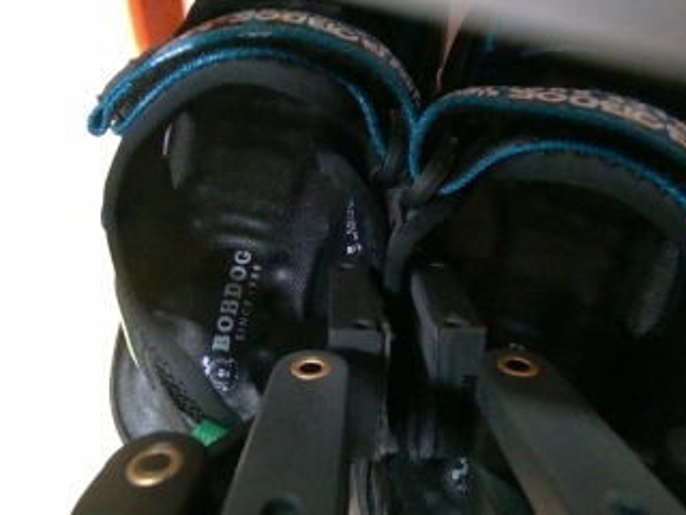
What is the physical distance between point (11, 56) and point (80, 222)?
98 mm

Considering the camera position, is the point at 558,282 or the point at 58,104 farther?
the point at 58,104

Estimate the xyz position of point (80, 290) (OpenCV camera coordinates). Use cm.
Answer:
(-11.5, 1.4, 20.4)

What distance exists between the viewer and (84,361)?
0.198m

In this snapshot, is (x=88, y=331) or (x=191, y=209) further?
(x=88, y=331)

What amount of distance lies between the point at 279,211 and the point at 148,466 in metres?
0.059

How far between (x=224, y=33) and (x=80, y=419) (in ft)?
0.577

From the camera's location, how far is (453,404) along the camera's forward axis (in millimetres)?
73

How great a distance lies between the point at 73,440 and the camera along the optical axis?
0.633 ft

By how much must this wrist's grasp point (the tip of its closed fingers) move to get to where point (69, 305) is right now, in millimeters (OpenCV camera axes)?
(-129, 15, 91)

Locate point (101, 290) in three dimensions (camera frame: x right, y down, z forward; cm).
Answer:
(-10.5, 1.4, 20.3)

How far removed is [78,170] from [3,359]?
0.292 feet

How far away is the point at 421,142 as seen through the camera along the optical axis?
0.286ft

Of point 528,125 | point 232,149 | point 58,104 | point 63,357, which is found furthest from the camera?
point 58,104

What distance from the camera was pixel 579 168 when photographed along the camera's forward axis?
7.8cm

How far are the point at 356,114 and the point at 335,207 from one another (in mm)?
20

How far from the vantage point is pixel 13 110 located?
0.226m

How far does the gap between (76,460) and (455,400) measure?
7.28 inches

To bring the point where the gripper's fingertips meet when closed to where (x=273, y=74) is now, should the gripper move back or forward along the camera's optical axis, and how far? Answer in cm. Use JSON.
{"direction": "back", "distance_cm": 2.4}

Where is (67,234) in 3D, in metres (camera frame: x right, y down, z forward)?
(-0.124, -0.010, 0.210)

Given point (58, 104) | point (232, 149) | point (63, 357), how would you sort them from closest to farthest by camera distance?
point (232, 149), point (63, 357), point (58, 104)

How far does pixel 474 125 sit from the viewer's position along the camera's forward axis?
8.6 cm

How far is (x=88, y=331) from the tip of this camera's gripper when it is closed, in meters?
0.150

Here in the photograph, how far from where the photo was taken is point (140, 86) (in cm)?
9.2

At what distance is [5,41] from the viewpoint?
0.234m

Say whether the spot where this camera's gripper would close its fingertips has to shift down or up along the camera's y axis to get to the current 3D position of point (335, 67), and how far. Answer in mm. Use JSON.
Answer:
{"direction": "up", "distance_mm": 42}

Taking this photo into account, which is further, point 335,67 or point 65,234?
point 65,234
